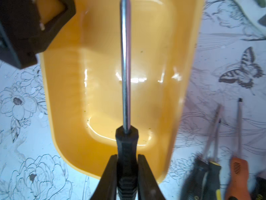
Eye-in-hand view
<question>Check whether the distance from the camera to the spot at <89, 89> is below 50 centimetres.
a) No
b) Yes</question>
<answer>b)</answer>
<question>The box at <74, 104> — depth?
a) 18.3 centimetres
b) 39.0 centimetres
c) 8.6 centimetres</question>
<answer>a)</answer>
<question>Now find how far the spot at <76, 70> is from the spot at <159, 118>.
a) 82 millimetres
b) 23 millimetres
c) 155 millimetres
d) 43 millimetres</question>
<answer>c)</answer>
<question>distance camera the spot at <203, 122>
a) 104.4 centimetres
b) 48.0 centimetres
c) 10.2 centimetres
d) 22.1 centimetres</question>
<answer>d)</answer>
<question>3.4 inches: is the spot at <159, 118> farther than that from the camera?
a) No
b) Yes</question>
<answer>b)</answer>
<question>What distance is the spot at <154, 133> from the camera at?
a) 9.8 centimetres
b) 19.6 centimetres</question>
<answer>b)</answer>
